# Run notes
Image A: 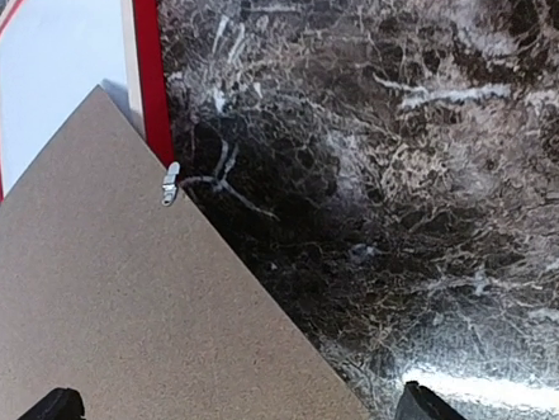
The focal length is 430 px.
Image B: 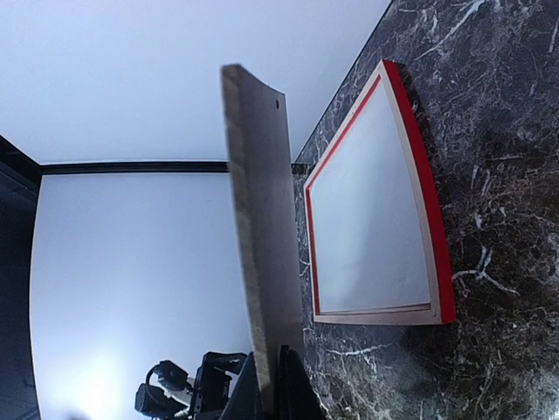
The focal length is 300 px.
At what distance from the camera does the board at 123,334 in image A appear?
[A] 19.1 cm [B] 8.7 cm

A

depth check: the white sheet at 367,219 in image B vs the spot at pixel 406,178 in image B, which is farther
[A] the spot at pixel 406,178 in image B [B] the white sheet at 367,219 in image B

B

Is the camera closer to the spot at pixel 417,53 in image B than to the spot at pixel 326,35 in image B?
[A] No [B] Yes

B

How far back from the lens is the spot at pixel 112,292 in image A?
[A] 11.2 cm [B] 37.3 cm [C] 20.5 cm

C

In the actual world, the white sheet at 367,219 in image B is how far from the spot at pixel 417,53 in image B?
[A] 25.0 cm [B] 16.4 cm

A

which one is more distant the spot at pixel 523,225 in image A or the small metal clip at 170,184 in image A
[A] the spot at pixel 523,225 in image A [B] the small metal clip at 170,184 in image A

B

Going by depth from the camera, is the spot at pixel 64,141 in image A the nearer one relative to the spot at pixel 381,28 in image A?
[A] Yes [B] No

B

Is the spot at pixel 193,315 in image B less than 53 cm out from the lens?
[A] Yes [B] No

B

